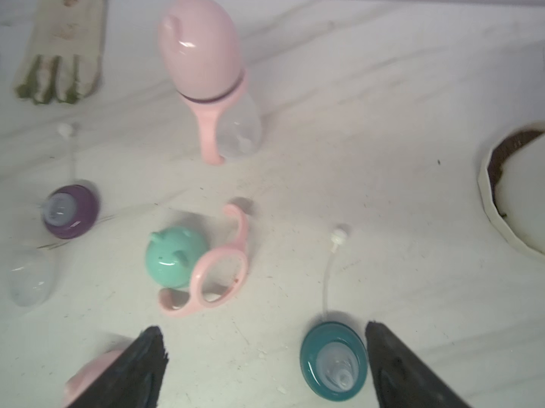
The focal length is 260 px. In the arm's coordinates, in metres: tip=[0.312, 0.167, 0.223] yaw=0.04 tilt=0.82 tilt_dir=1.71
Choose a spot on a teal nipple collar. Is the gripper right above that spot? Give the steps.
Teal nipple collar: pixel (334, 358)
Going straight down, the gripper lands at: (282, 309)
Gap right in the picture ≈ 0.050 m
Gap up in the picture ≈ -0.040 m
Picture right, in the arm's axes = (cos(yaw), sin(yaw)) = (cos(0.04), sin(0.04)) = (0.999, 0.040)
Picture up, in the arm's axes = (-sin(yaw), cos(yaw)) = (-0.040, 0.999)
Move = gap right × picture right + gap up × picture up = 0.050 × (0.999, 0.040) + (-0.040) × (-0.040, 0.999) = (0.052, -0.038) m
New position = tip + move = (0.312, 0.167) + (0.052, -0.038) = (0.364, 0.129) m
Length of the move = √(0.052² + (-0.038)²) = 0.064 m
Lined up (within 0.02 m)? 0.064 ≥ 0.02, so no
